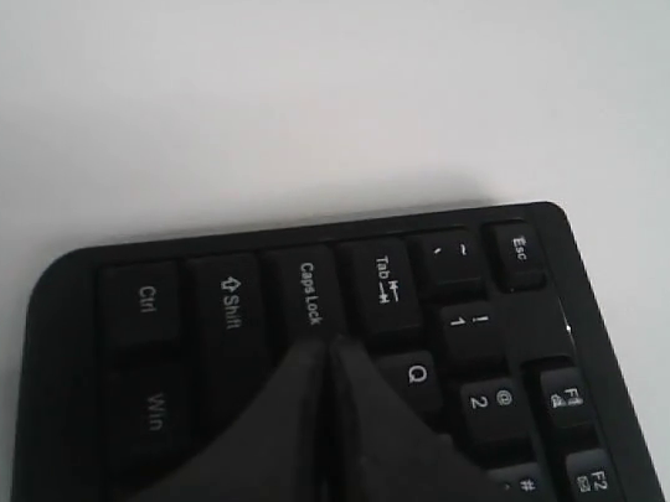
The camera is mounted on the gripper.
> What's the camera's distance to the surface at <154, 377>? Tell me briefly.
Around 133 mm.
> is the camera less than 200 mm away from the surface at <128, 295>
yep
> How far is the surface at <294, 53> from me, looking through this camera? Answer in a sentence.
Its depth is about 193 mm.
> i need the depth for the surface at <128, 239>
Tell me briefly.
About 159 mm from the camera.
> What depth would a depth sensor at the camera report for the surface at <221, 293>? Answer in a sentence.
It's about 142 mm away.
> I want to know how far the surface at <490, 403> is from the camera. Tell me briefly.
About 145 mm from the camera.
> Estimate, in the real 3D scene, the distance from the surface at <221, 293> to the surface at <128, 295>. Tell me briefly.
Around 21 mm, point to point.
